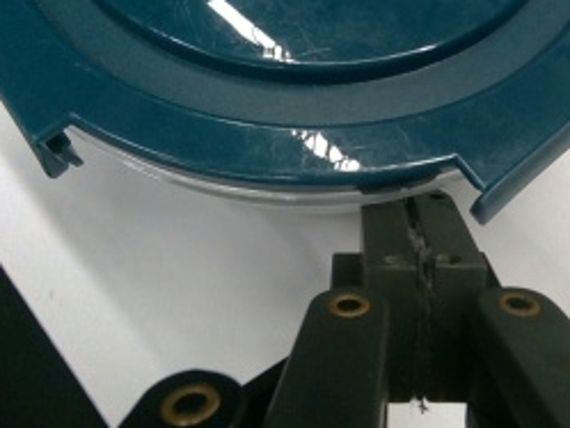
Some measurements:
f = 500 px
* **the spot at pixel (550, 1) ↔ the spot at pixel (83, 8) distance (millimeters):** 90
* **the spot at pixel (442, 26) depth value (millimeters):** 88
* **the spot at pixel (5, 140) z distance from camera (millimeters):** 167
